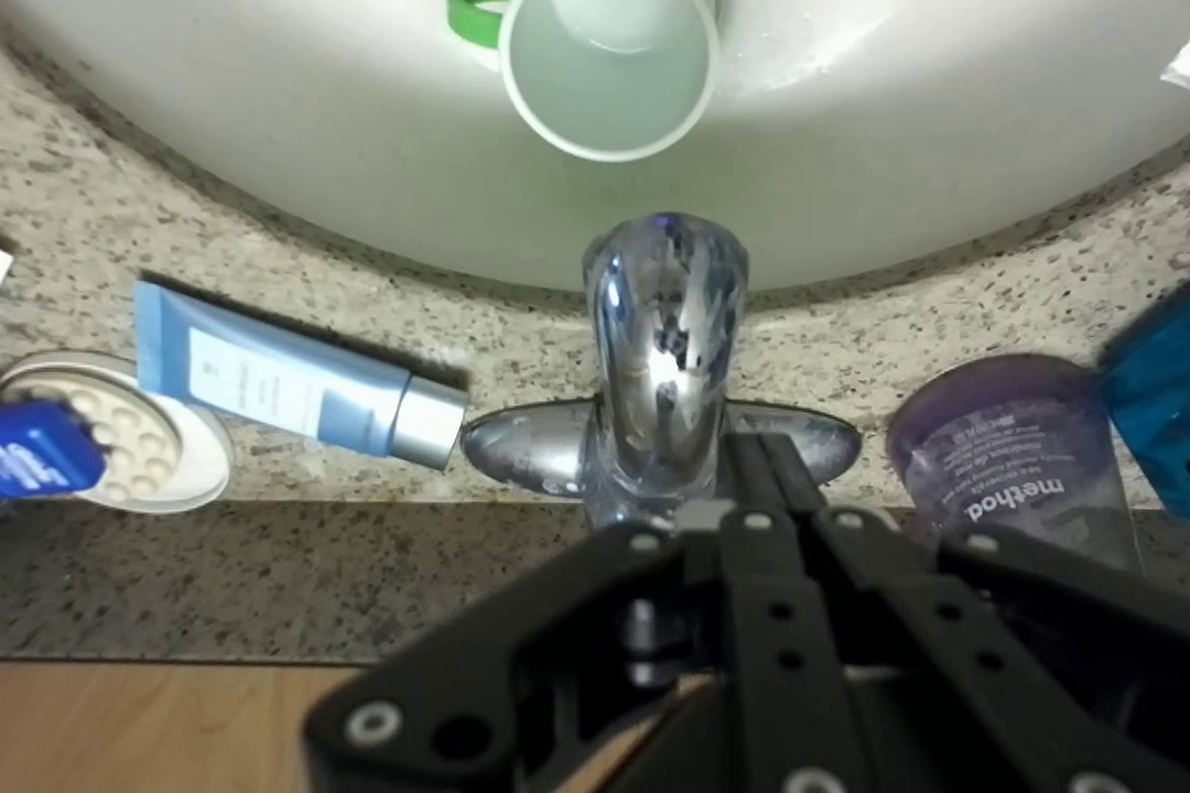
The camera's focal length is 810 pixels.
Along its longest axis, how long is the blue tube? 11.9 centimetres
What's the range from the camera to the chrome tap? 20.0 centimetres
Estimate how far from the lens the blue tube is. 28.6 centimetres
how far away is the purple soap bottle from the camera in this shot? 27.3 centimetres
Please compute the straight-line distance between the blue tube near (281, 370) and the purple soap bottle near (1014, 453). 25.5 centimetres
